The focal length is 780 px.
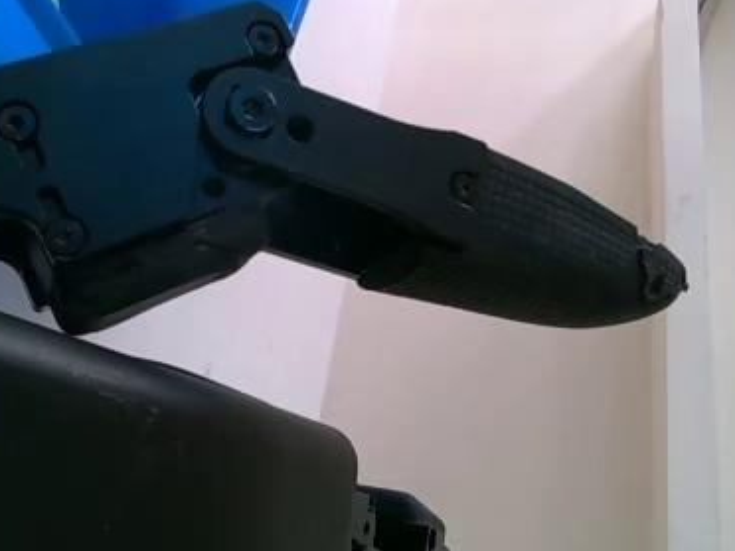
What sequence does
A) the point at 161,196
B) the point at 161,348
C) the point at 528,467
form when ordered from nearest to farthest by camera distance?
the point at 161,196 < the point at 161,348 < the point at 528,467

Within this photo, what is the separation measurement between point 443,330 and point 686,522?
9.10 inches

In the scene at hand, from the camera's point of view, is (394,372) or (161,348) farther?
(394,372)

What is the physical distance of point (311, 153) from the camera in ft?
0.273

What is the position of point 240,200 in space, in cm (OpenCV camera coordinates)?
(-1.4, -0.8, 8.3)

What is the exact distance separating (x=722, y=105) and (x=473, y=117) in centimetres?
16.9

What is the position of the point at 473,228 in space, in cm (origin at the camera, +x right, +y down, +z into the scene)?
(1.2, -0.5, 8.9)

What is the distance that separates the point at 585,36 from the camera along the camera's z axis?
0.594 meters

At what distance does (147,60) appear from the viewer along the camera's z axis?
8.1cm

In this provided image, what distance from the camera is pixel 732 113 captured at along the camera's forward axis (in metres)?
0.522

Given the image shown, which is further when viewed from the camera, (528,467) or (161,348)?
(528,467)

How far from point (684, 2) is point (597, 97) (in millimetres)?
175

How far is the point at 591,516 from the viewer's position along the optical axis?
464mm

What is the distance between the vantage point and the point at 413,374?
52.4 centimetres

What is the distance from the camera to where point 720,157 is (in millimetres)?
516

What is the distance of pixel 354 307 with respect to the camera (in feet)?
1.803

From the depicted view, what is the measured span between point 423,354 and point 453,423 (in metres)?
0.049

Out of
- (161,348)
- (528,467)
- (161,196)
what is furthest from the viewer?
(528,467)

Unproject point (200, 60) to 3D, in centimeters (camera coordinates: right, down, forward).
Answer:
(-1.8, -2.4, 8.3)

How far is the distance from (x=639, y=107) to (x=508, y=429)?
250 millimetres

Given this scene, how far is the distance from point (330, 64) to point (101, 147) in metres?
0.457

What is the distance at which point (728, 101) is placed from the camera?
1.724 feet

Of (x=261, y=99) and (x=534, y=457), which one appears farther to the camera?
(x=534, y=457)
